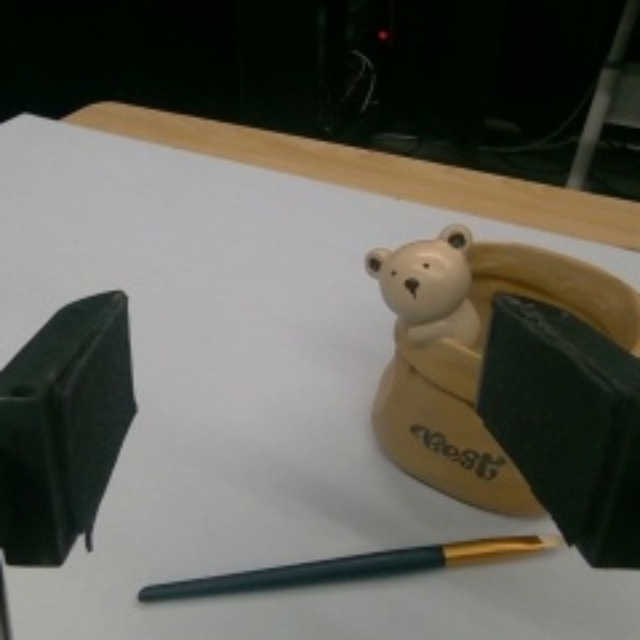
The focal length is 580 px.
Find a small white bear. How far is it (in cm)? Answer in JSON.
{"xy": [425, 273], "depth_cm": 17.5}
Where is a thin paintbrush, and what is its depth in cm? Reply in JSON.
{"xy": [436, 556], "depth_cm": 20.4}
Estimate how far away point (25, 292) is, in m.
0.355
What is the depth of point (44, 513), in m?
0.072
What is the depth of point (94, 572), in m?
0.217
